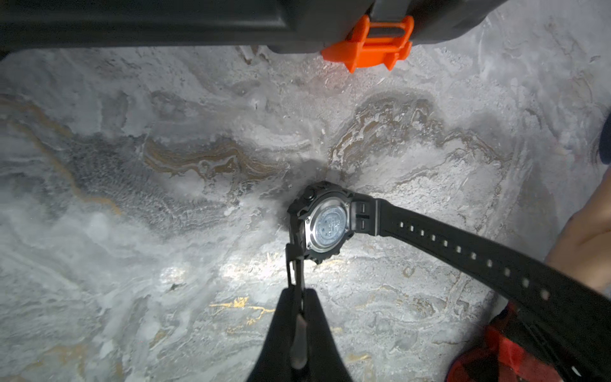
What's the distance between the point at 388,215 and the point at 127,354?
a: 7.4 in
b: 14.1 in
a
Between the point at 127,354 and the point at 397,340, which is further from where the shot was taken?
a: the point at 127,354
b: the point at 397,340
b
Of the two, the point at 246,271 and the point at 388,215, which is closest to the camera?
a: the point at 246,271
b: the point at 388,215
b
camera to the point at 221,162 distance pls
a: 5.4 in
b: 3.6 in
a
What depth does the camera see the point at 531,239 at?
a: 18.0 in
b: 10.8 in
c: 30.2 in
b
Depth estimate for the point at 522,189, please.
a: 9.8 in
b: 6.3 in
c: 4.1 in
a
How far does the point at 531,239 sit from the point at 397,340?
a: 14.6 in
b: 8.6 in
b
